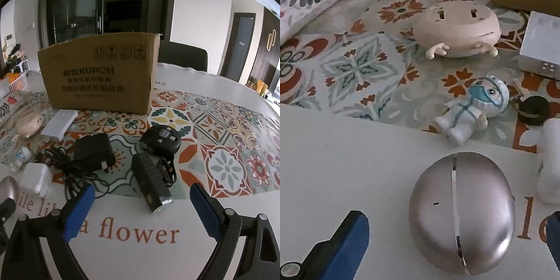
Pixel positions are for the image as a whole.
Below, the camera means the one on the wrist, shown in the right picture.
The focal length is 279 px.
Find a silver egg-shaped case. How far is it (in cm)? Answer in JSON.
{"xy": [462, 219], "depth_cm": 12.1}
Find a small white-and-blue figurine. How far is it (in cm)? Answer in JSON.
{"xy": [476, 110], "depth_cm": 16.9}
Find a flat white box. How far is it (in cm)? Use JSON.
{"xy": [550, 42], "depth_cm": 20.9}
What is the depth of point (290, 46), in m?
0.258
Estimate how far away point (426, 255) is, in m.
0.124
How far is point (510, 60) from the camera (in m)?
0.221
